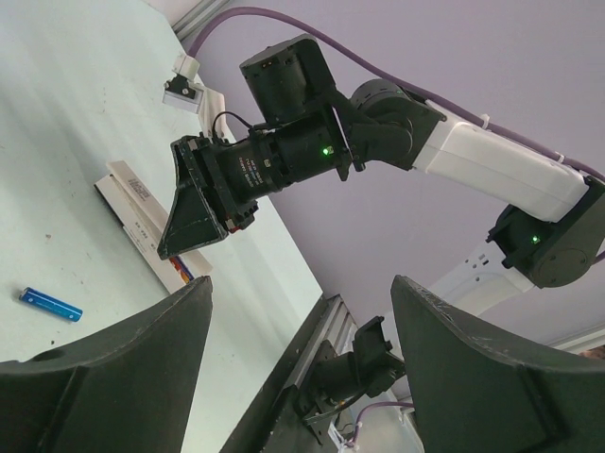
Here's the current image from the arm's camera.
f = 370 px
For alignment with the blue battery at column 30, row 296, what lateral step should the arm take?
The horizontal offset in the image from the tool tip to the blue battery at column 30, row 296 is 19.9 centimetres to the left.

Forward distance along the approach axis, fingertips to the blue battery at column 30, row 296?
Projected onto the approach axis, the distance from the fingertips to the blue battery at column 30, row 296 comes to 5.1 centimetres.

